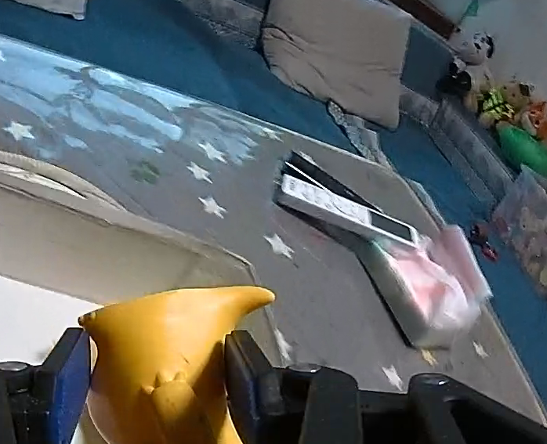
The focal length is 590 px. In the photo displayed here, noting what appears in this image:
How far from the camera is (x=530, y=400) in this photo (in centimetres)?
63.5

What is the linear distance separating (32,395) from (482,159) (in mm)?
2365

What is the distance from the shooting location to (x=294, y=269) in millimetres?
530

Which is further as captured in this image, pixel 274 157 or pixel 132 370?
pixel 274 157

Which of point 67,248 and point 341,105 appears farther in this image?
point 341,105

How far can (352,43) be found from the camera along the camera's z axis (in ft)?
6.774

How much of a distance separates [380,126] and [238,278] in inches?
74.59

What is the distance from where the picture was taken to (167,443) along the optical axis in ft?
0.442

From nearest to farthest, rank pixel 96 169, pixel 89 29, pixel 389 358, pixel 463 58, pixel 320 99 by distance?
1. pixel 96 169
2. pixel 389 358
3. pixel 89 29
4. pixel 320 99
5. pixel 463 58

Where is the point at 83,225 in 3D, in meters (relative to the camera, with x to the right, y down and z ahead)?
(-0.109, 0.003, 0.324)

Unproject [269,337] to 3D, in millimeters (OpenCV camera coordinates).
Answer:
(-1, 67, 334)

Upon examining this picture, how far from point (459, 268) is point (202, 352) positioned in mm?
496

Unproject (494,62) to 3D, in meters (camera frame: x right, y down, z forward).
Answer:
(1.061, -0.724, 2.528)

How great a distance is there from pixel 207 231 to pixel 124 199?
0.253 ft

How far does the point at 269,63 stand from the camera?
1.974m

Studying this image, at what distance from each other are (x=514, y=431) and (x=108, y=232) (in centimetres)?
28.4

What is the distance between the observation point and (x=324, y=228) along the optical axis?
61.9cm

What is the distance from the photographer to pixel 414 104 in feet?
8.069

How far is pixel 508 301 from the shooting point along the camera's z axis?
1649 millimetres

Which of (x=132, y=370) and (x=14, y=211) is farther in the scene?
(x=14, y=211)

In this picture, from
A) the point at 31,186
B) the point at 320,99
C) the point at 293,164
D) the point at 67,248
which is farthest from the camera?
the point at 320,99

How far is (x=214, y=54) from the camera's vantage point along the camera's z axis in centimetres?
172.4

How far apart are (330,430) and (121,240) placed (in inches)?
10.78
